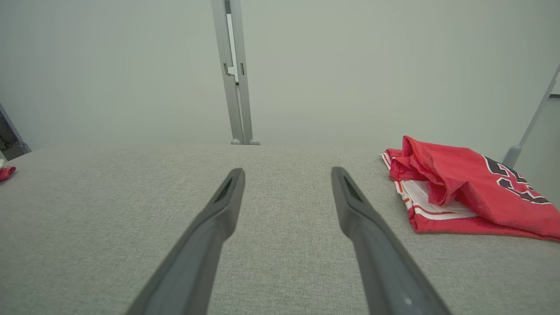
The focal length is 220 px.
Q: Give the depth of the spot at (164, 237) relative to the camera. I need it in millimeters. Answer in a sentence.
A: The spot at (164, 237) sits 249 mm from the camera.
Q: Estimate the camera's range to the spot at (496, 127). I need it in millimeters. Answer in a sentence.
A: The scene depth at the spot at (496, 127) is 698 mm.
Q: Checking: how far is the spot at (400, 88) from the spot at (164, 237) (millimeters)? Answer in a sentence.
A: The Euclidean distance from the spot at (400, 88) to the spot at (164, 237) measures 733 mm.
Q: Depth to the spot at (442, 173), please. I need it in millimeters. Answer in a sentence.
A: Looking through the camera, the spot at (442, 173) is about 245 mm away.
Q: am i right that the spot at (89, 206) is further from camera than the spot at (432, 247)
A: yep
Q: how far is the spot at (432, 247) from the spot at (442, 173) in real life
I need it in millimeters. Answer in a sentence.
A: Taking depth into account, the spot at (442, 173) and the spot at (432, 247) are 84 mm apart.
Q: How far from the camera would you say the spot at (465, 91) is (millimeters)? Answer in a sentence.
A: Measured from the camera, the spot at (465, 91) is 656 mm away.
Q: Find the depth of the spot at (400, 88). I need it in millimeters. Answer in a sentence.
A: From the viewpoint of this photo, the spot at (400, 88) is 671 mm away.
